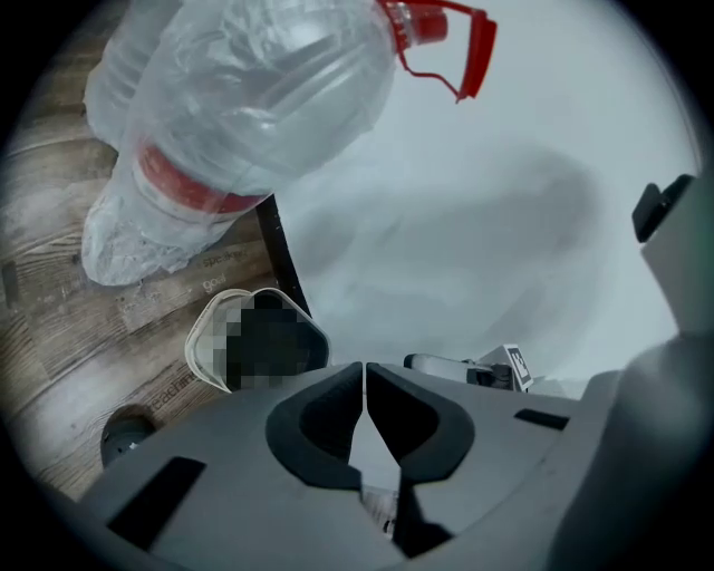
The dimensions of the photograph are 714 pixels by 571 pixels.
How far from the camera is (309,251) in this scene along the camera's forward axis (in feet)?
1.536

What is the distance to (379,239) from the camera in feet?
1.286

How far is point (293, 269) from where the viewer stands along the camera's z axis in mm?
497

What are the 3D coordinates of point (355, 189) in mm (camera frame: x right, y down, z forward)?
(-9, -228, 371)

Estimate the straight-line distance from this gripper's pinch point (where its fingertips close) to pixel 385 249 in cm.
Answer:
32.1

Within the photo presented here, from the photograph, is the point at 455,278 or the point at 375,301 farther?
the point at 375,301

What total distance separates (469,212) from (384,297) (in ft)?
0.930

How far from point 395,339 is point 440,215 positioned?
1.136 ft

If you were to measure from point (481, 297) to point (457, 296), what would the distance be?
0.058 metres

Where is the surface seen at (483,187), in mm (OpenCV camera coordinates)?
(260, -202, 277)

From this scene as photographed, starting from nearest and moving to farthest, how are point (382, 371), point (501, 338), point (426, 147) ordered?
point (382, 371)
point (426, 147)
point (501, 338)

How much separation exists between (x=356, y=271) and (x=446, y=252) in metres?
0.225

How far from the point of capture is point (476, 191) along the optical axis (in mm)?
284

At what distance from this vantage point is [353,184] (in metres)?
0.369

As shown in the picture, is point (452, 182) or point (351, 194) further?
point (351, 194)

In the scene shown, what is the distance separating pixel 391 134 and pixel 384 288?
0.370 m

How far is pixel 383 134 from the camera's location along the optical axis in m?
0.304

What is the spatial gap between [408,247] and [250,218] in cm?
47.9

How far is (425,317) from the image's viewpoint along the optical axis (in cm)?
41.5

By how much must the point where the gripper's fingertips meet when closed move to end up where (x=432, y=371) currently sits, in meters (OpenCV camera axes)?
(0.064, 0.033, 0.037)

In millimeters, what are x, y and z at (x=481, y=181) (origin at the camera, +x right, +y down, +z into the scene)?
(255, -216, 273)

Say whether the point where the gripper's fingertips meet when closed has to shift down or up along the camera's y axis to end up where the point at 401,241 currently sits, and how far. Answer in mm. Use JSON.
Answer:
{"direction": "up", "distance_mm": 153}

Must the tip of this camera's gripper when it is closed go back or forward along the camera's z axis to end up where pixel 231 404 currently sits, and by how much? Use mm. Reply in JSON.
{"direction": "back", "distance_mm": 61}

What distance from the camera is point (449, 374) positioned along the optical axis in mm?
145

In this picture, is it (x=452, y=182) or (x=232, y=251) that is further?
(x=232, y=251)

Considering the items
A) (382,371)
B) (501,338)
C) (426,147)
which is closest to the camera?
(382,371)

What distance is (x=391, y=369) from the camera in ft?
0.303
